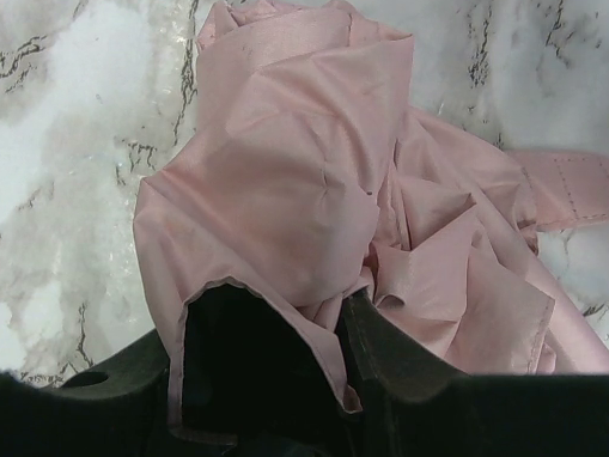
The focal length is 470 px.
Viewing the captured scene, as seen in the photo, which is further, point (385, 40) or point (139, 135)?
point (139, 135)

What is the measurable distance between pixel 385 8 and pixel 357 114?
69mm

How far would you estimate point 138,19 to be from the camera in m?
0.149

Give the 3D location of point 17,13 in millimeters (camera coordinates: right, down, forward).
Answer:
(-91, -68, 147)

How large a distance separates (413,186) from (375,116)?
0.031 meters

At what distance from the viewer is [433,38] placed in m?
0.153

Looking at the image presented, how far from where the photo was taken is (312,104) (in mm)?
99

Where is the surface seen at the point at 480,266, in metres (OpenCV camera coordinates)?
(0.050, 0.011, 0.133)

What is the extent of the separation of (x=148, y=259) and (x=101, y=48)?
9.4 cm

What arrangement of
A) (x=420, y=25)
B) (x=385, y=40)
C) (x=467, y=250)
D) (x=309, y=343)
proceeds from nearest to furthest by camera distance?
(x=309, y=343) → (x=385, y=40) → (x=467, y=250) → (x=420, y=25)

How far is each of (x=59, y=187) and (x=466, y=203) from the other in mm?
133

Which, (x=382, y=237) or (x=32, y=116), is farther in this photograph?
(x=32, y=116)

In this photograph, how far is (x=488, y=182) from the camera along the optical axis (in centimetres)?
14.5

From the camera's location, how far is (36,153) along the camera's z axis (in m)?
0.157

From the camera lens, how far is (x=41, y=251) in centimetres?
16.4

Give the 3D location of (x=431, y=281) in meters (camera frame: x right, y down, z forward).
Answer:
(0.034, 0.014, 0.125)

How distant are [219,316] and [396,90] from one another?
0.215 ft

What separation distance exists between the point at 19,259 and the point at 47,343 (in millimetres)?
33

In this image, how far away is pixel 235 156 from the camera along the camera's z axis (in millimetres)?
95

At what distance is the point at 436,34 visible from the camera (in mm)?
153

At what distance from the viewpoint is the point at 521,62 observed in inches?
6.14

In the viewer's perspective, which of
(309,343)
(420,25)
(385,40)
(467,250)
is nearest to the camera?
(309,343)

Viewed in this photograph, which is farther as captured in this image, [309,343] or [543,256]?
[543,256]
